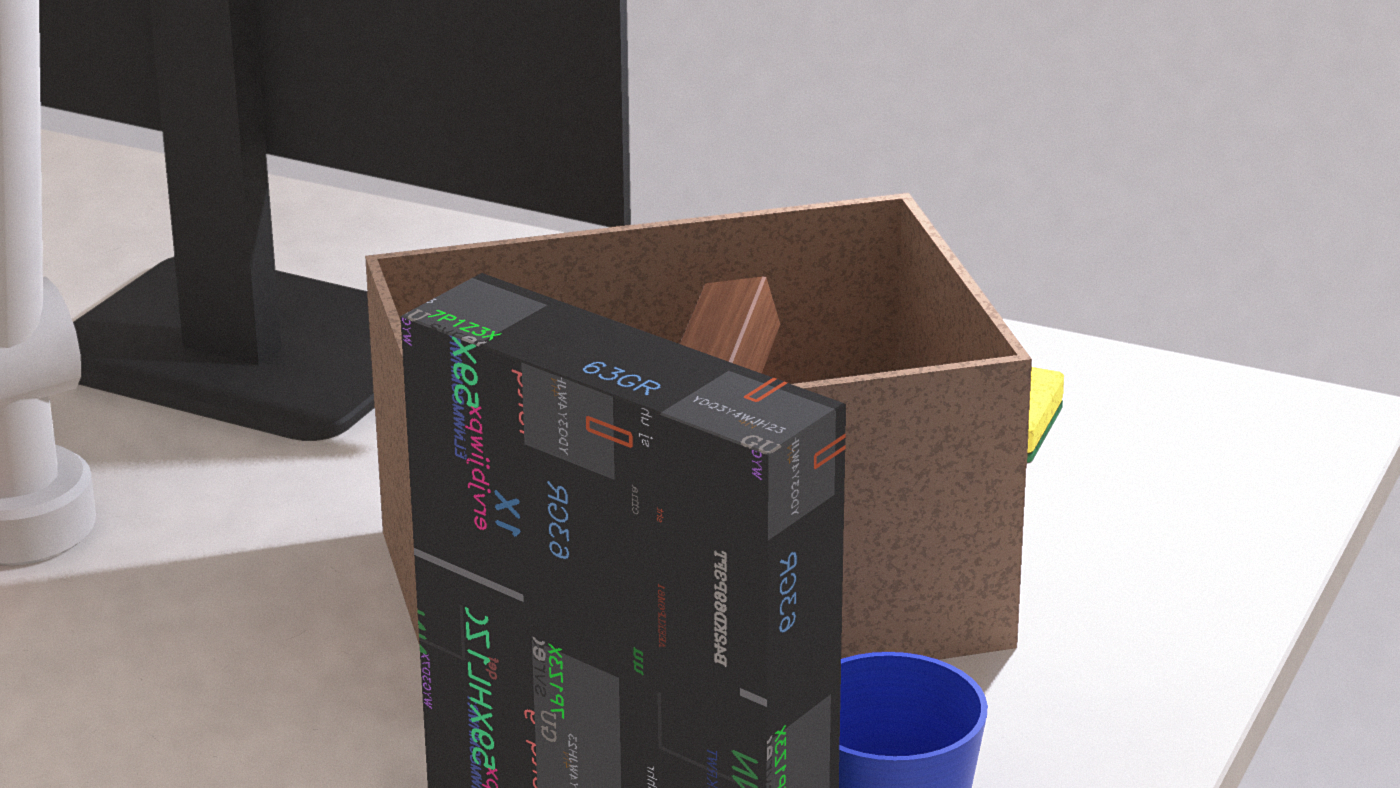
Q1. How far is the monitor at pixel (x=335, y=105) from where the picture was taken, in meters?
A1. 1.80m

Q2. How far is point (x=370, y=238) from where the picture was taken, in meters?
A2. 2.05m

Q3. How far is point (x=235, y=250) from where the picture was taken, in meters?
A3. 1.84m

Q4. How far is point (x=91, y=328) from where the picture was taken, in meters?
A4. 1.92m

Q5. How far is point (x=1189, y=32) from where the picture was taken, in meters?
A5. 4.61m

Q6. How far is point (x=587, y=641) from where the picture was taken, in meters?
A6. 1.36m

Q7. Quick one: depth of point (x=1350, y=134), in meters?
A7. 4.28m

